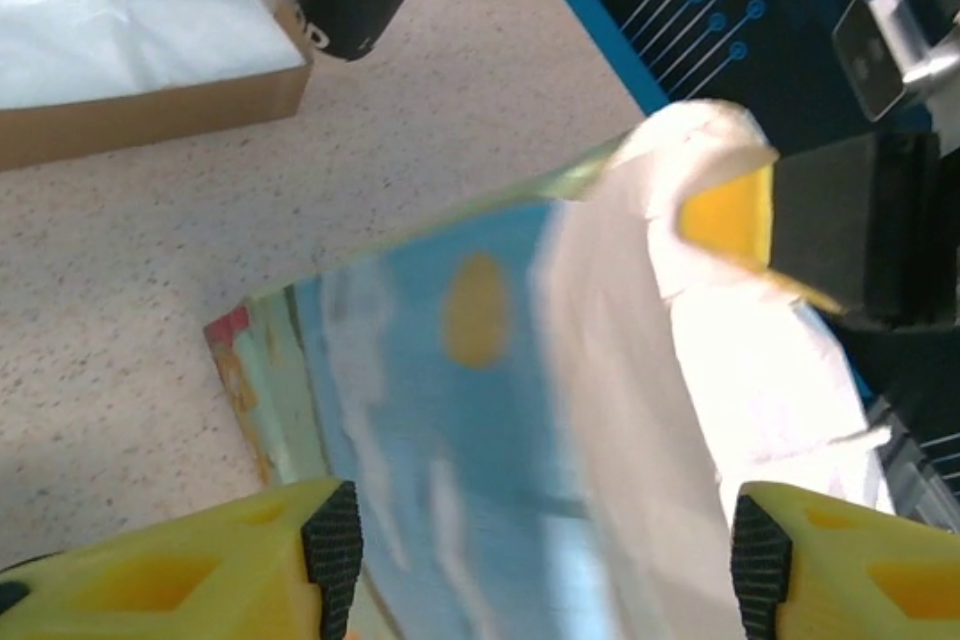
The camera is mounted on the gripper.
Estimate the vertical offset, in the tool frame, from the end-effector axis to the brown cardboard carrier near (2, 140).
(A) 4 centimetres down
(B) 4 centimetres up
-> A
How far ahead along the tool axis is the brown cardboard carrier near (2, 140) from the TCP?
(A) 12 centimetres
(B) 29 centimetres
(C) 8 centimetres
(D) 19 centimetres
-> B
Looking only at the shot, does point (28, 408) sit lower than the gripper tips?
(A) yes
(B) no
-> B
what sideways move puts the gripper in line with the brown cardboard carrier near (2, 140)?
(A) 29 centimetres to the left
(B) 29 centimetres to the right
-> A
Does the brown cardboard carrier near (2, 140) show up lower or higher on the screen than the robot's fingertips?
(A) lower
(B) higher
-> B
